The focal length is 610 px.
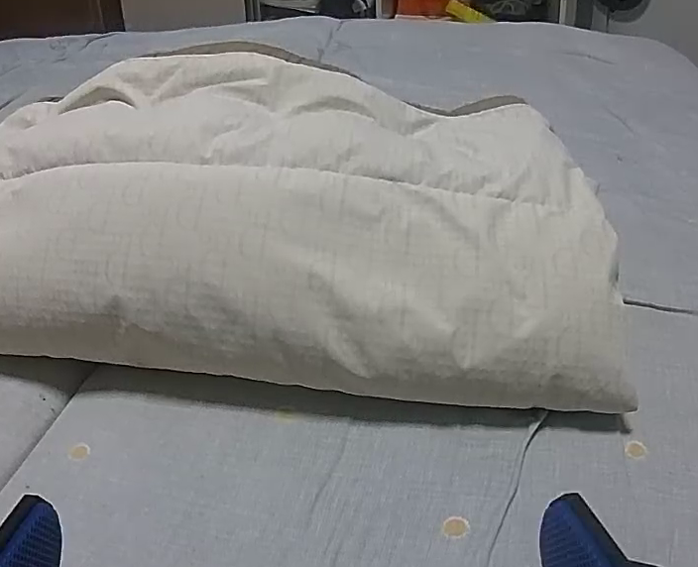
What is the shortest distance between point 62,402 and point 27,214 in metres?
0.12

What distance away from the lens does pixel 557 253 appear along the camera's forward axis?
320 mm

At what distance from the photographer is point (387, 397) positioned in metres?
0.32

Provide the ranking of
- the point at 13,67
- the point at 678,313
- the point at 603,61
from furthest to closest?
the point at 13,67 > the point at 603,61 > the point at 678,313

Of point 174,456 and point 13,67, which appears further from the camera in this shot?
point 13,67

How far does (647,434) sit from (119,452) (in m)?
0.29

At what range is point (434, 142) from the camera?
380 millimetres

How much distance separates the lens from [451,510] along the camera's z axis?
271 mm

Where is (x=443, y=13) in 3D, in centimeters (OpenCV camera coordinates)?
(29.9, -83.6, 174.7)

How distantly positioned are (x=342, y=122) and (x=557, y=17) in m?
1.40

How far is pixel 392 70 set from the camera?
81.3cm

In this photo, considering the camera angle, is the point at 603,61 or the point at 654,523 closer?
the point at 654,523

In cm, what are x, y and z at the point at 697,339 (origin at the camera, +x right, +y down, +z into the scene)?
(24.2, 3.4, 37.4)

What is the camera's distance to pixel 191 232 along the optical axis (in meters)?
0.32

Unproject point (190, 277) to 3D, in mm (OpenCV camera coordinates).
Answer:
(-82, -4, 313)

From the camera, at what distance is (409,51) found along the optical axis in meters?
0.89

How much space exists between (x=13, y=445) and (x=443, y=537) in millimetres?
228

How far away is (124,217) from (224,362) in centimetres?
9.8

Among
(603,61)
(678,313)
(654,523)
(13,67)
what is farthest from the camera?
(13,67)

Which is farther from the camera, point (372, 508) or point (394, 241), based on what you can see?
point (394, 241)

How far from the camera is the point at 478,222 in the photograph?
1.067 ft

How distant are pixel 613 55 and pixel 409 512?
91.0cm

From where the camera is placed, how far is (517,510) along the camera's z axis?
10.67 inches
